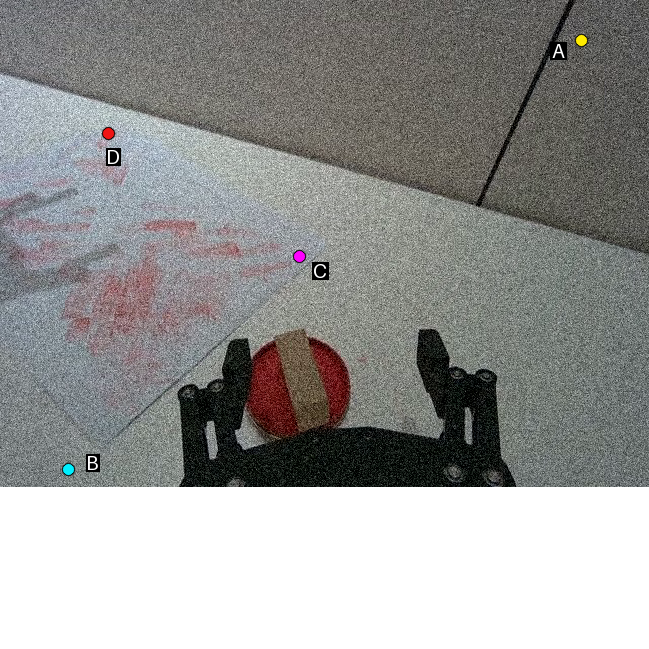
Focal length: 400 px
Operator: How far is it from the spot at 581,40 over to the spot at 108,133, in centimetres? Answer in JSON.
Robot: {"estimate_cm": 44.7}
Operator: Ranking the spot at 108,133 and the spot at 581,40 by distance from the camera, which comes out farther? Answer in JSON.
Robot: {"estimate": "spot at 108,133"}
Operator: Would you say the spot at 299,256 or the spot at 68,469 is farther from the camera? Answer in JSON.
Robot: {"estimate": "spot at 299,256"}
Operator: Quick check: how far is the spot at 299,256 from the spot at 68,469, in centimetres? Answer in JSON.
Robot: {"estimate_cm": 20.7}
